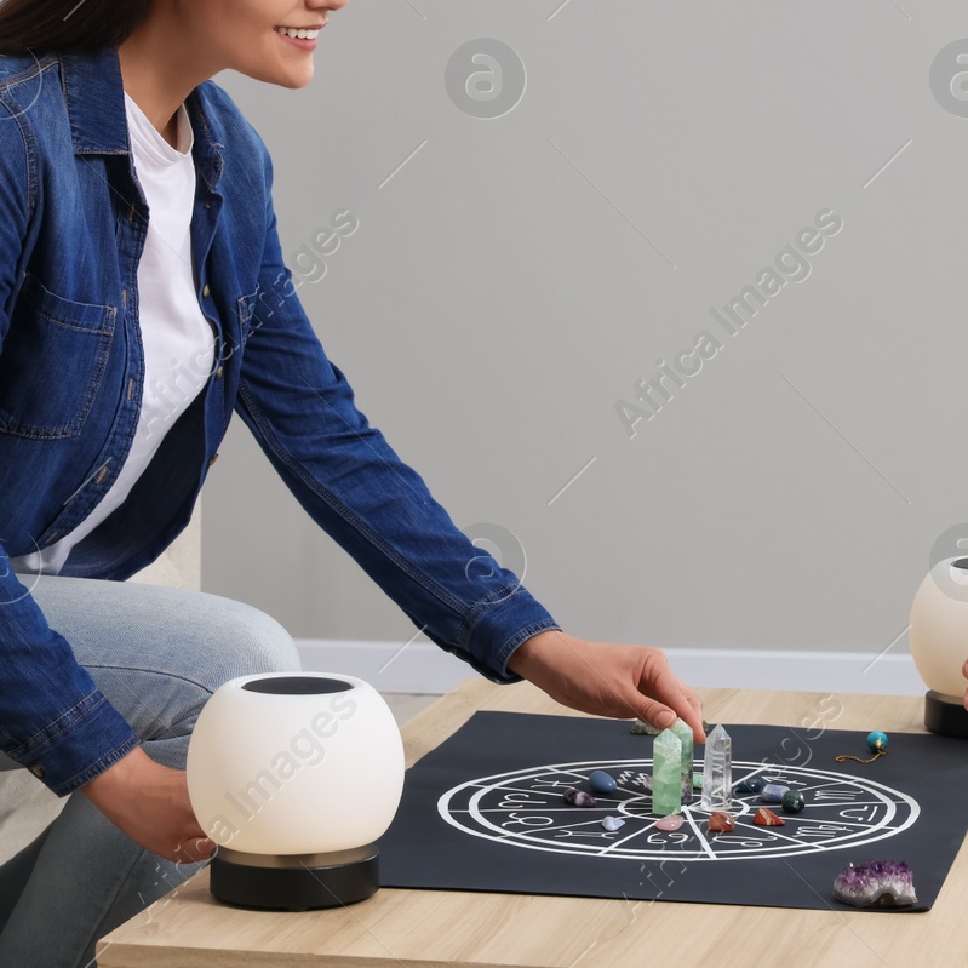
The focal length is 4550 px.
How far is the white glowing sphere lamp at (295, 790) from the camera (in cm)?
339.1
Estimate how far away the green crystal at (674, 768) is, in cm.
360.7
